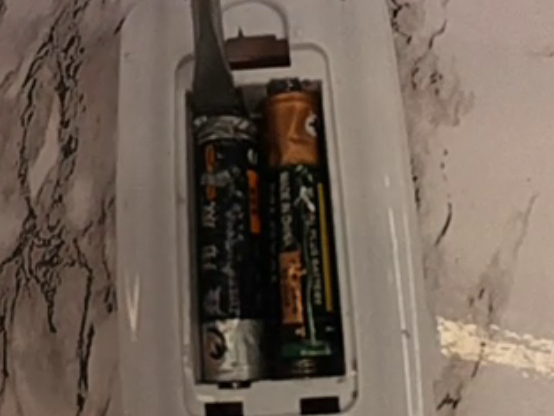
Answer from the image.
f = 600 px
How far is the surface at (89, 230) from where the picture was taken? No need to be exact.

The distance between the lens and the surface at (89, 230) is 12 centimetres.

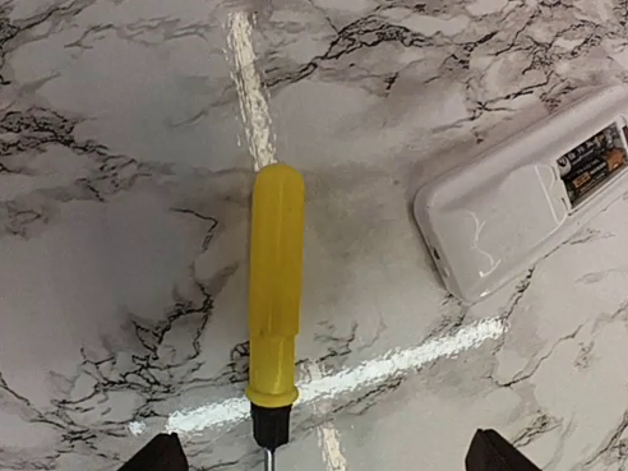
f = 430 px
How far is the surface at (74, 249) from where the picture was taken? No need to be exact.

The distance between the lens and the surface at (74, 249) is 14 centimetres.

